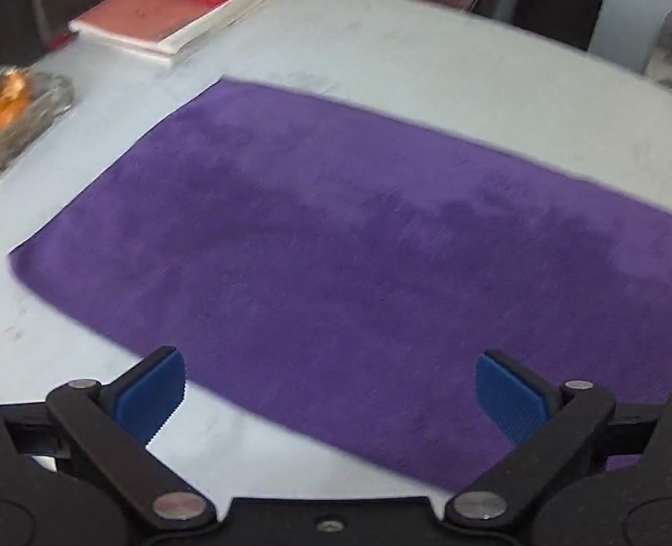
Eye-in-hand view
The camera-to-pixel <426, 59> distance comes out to 532 mm.
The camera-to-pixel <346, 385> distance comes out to 306 mm.
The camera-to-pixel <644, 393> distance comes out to 302 mm.
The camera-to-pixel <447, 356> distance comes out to 319 mm.
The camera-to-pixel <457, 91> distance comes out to 496 mm.
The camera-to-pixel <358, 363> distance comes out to 315 mm.
